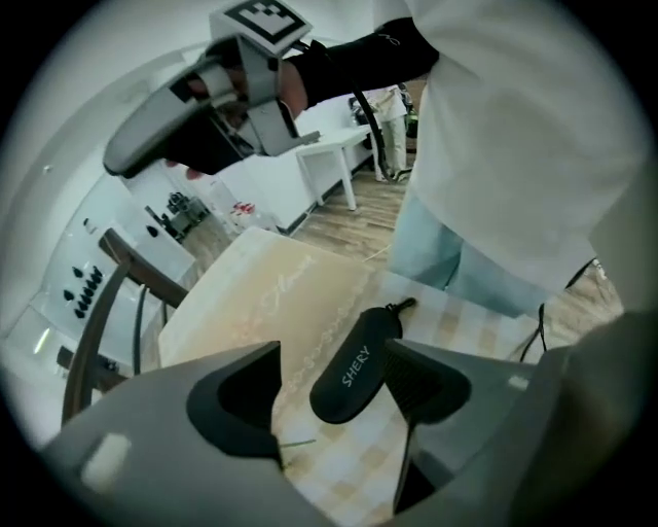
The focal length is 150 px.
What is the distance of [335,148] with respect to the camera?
114.5cm

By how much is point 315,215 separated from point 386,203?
2.535 feet

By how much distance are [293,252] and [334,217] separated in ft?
4.132

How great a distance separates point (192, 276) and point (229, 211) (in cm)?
149.5

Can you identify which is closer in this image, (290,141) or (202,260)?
(290,141)

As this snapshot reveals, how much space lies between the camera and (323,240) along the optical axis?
1402mm

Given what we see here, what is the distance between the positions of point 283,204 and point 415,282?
155.1 centimetres

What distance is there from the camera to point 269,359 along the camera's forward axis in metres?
0.069

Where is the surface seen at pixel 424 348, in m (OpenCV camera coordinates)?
(0.047, 0.041, 0.065)

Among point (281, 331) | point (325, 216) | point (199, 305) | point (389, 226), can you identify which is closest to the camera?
point (281, 331)

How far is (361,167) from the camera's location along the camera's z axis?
2.086 metres

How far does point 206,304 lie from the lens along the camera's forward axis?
15.20 inches

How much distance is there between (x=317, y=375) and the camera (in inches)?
8.14

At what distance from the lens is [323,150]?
47.59 inches

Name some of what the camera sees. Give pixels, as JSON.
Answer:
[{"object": "black glasses case", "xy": [353, 373]}]

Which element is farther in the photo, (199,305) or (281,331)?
(199,305)

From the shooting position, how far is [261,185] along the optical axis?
1.281 m

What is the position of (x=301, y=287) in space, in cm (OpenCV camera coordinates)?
(-6.0, 4.6, 31.9)
